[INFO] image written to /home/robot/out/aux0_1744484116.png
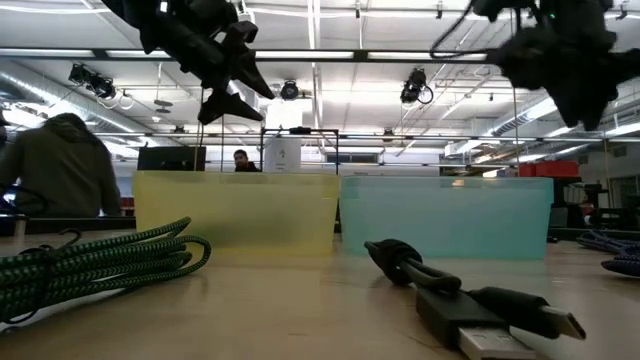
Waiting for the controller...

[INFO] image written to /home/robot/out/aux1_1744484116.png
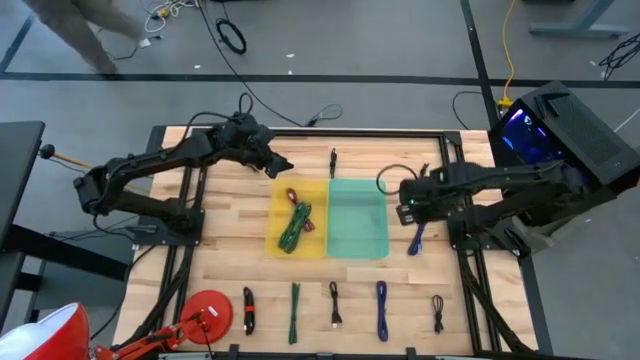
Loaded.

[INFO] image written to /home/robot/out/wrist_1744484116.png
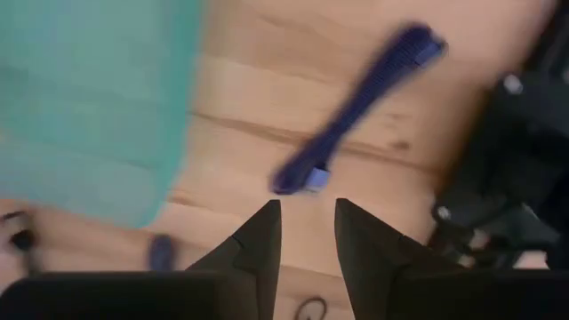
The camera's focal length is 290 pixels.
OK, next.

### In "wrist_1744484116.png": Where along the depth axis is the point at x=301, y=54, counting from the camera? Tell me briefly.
About 21.3 cm.

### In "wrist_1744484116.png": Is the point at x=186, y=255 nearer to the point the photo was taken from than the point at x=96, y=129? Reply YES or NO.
NO

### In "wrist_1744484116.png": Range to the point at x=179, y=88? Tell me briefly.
About 22.6 cm from the camera.

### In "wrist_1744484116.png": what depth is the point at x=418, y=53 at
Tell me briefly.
About 19.9 cm.

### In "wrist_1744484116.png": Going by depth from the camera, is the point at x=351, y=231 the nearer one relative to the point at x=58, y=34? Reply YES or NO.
YES

